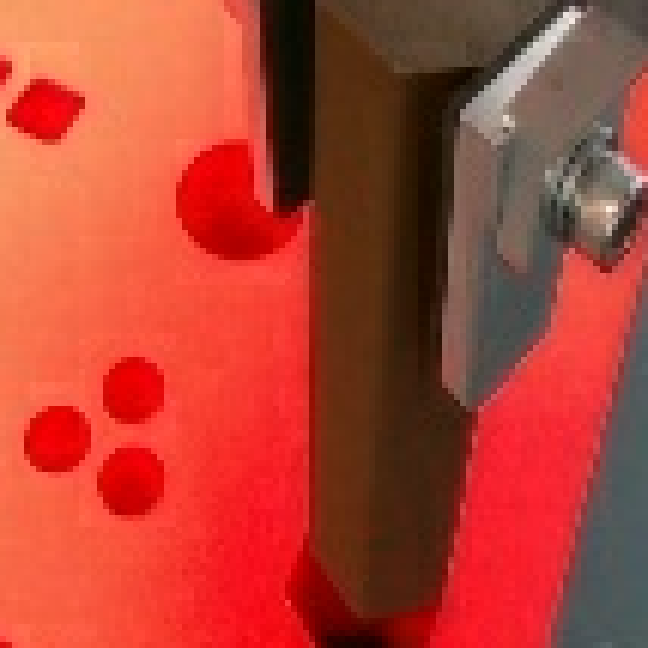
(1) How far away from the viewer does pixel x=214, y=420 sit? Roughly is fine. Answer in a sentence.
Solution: Relative to the camera, pixel x=214, y=420 sits at a depth of 23 cm.
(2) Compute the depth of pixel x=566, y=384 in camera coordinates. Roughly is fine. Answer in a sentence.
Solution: The z-distance from the camera to pixel x=566, y=384 is 24 cm.
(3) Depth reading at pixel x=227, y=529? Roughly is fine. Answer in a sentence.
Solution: Relative to the camera, pixel x=227, y=529 sits at a depth of 21 cm.
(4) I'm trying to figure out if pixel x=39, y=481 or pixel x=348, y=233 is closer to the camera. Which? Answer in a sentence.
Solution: Between pixel x=348, y=233 and pixel x=39, y=481, the nearer to the camera turns out to be pixel x=348, y=233.
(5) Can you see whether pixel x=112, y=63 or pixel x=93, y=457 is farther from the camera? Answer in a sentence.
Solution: Of the pair pixel x=112, y=63 and pixel x=93, y=457, the one farther out is pixel x=112, y=63.
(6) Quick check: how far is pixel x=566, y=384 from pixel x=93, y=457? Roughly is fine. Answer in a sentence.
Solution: The distance of pixel x=566, y=384 from pixel x=93, y=457 is about 12 cm.
